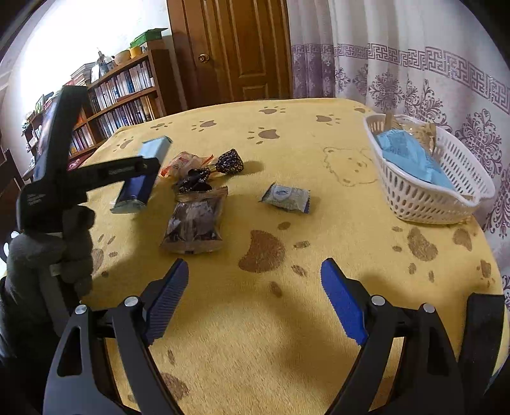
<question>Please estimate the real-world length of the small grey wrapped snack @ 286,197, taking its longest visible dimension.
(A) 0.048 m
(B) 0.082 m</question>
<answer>(A)</answer>
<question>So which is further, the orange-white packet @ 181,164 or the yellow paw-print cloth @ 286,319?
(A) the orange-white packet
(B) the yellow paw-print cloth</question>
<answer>(A)</answer>
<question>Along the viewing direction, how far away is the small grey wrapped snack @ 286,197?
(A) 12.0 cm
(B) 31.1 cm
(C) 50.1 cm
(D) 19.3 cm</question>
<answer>(D)</answer>
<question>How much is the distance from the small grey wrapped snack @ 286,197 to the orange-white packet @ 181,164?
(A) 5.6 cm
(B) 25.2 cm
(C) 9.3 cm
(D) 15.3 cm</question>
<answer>(D)</answer>
